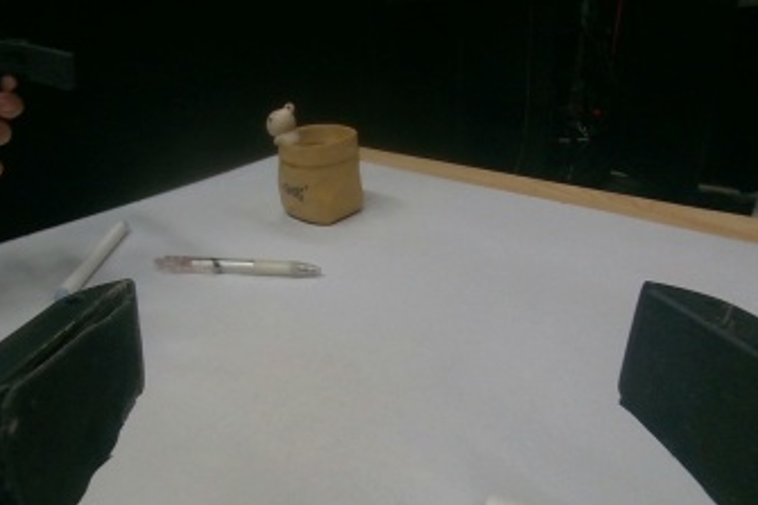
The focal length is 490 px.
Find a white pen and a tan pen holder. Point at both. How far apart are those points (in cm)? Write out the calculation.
White pen: at (175, 263), depth ≈ 41.7 cm
Tan pen holder: at (317, 175), depth ≈ 44.3 cm
Gap in the image plane ≈ 14.4 cm
Depth gap = 44.3 - 41.7 = 2.6 cm
Straight-line distance = √(gap in the image plane² + depth gap²) = √(14.4² + 2.6²) = 14.6 cm
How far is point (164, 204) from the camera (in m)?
0.57
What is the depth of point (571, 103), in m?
1.85
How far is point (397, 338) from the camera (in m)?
0.30
